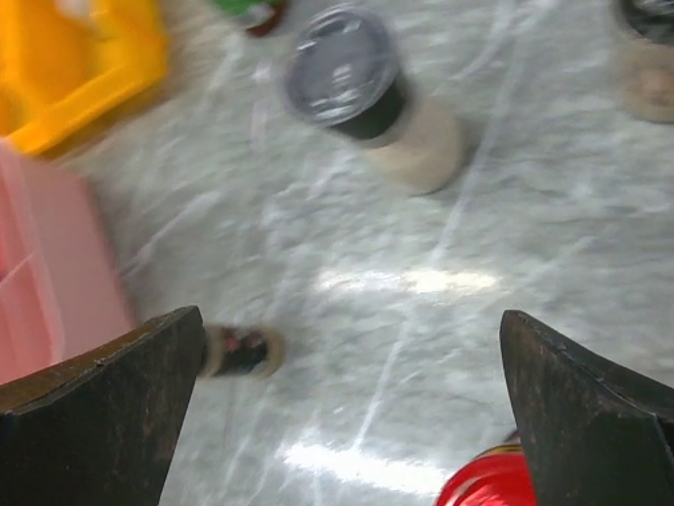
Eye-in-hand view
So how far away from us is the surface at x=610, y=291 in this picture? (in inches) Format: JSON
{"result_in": 11.6}
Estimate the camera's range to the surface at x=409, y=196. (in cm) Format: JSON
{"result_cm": 36.7}
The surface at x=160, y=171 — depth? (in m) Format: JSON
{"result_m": 0.490}
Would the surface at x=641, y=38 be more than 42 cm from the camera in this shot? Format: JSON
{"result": false}
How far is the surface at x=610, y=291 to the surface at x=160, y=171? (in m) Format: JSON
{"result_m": 0.387}
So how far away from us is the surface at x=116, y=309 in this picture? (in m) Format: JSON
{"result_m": 0.461}
